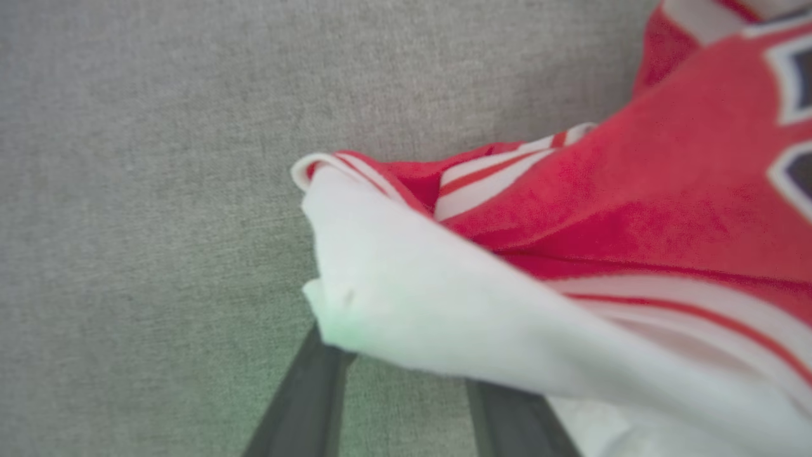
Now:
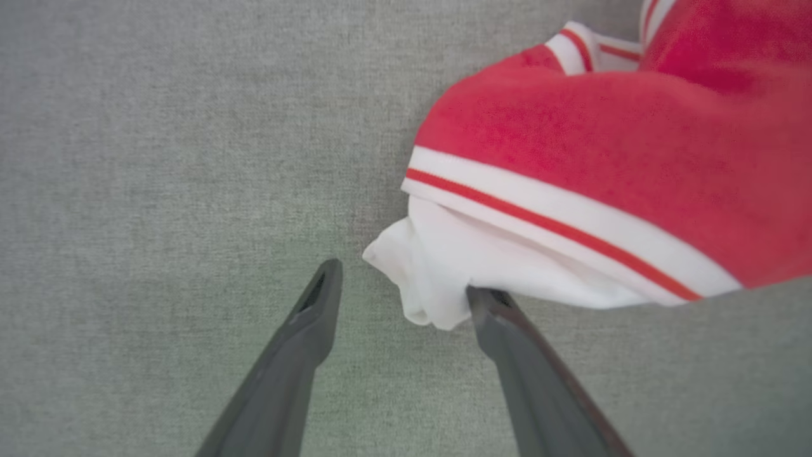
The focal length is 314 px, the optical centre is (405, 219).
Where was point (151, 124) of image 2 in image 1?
[141, 357]
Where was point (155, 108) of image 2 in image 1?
[142, 339]
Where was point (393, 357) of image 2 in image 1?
out of view
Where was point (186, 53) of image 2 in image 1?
[163, 270]
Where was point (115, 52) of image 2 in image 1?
[81, 273]
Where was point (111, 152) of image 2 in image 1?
[105, 391]
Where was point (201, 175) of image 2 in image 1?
[210, 411]
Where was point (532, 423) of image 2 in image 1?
on the gripper
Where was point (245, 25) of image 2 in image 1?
[226, 229]
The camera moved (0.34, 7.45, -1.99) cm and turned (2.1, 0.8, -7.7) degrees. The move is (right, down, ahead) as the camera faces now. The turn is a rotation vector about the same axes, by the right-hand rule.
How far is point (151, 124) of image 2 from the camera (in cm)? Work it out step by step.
Same point in image 1: (141, 357)
Lens distortion: too large to triangulate
Depth by eye ≈ 11.8 cm
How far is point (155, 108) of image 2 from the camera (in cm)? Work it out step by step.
Same point in image 1: (142, 339)
Lens distortion: too large to triangulate
Depth by eye ≈ 11.8 cm
